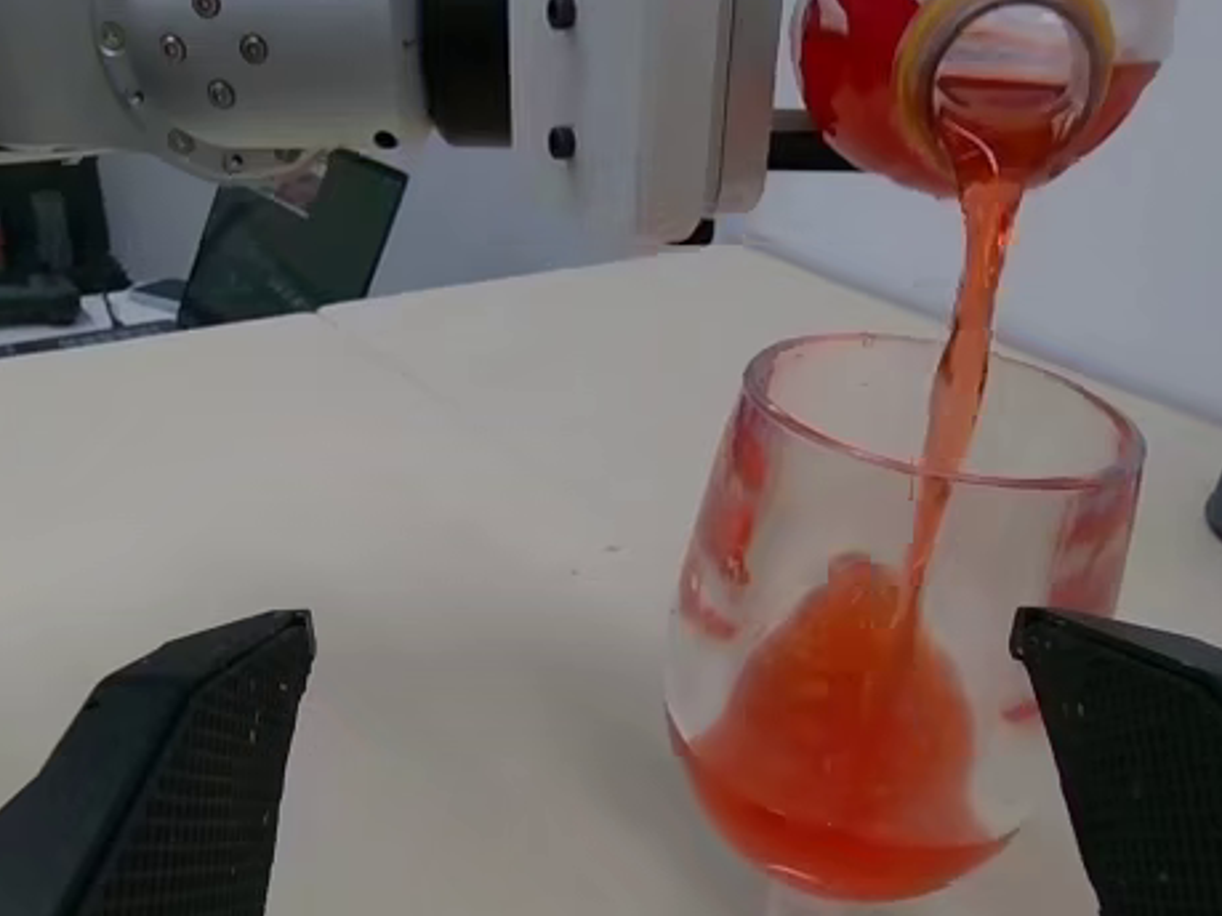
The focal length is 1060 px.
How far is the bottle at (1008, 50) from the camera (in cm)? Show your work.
True span ~ 6.2 cm
Endpoints: (797, 50), (1167, 50)
Apparent span = 1167 - 797 = 370 px
Depth = focal length * true span / apparent span = 1060 * 6.2 / 370 = 17.8 cm
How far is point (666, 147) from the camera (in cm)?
17.6
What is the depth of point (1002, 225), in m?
0.179
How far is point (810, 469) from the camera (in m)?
0.170
